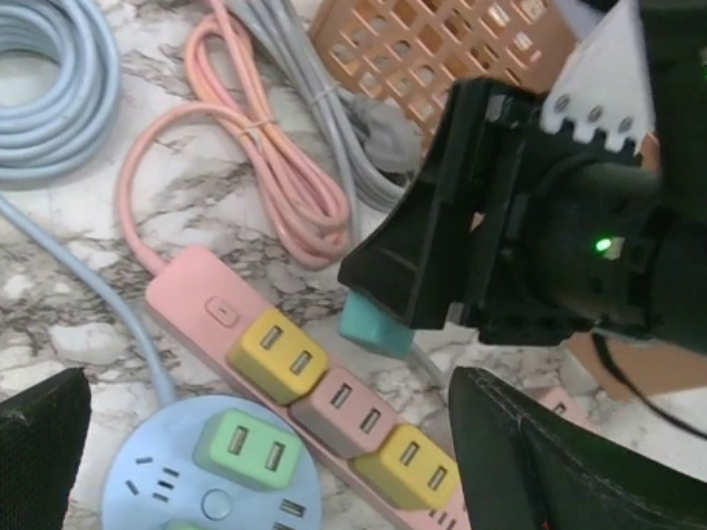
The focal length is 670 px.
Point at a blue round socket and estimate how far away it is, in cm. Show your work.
Position in the image: (161, 490)
Opposite edges: (102, 509), (321, 509)
Apparent span = 321 - 102 = 219 px
True span: about 10.6 cm
Depth = focal length * true span / apparent span = 670 * 10.6 / 219 = 32.4 cm
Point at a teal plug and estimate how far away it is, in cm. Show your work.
Position in the image: (370, 328)
Opposite edges: (342, 310), (408, 347)
Apparent span = sqrt((408 - 342)^2 + (347 - 310)^2) = 76 px
True span: about 3.7 cm
Depth = focal length * true span / apparent span = 670 * 3.7 / 76 = 32.6 cm
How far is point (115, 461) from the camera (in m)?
0.317
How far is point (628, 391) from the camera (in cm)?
43.7
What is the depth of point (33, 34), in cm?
36.7
